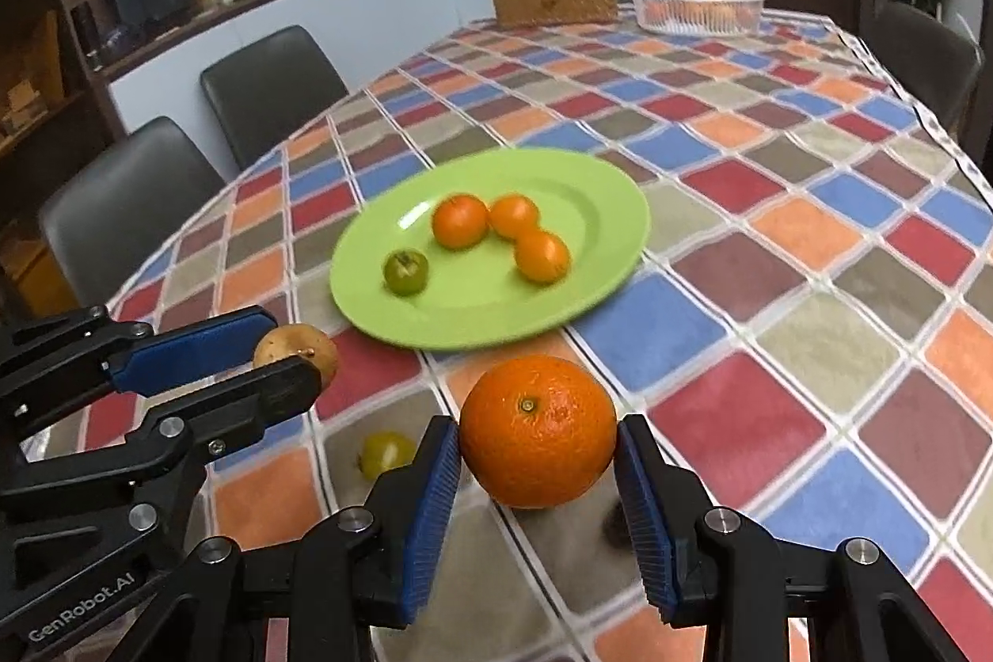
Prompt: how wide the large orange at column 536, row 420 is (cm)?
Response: 3.7 centimetres.

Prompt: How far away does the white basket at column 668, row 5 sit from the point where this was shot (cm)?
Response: 68.9 centimetres.

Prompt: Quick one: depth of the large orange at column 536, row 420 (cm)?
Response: 10.5 centimetres.

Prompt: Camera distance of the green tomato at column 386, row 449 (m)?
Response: 0.201 metres.

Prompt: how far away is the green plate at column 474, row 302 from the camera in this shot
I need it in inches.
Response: 11.4 inches.

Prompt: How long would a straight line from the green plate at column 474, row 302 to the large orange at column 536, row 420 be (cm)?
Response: 18.9 centimetres.

